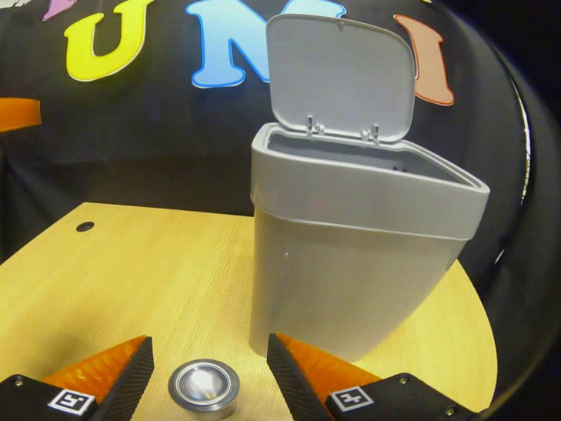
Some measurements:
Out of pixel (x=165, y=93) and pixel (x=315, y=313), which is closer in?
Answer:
pixel (x=315, y=313)
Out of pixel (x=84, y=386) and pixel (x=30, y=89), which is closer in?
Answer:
pixel (x=84, y=386)
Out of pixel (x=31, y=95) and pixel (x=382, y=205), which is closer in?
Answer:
pixel (x=382, y=205)
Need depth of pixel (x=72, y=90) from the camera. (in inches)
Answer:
15.9
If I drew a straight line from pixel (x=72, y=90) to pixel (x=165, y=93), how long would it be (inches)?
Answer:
11.5
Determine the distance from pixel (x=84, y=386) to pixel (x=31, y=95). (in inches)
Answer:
33.6
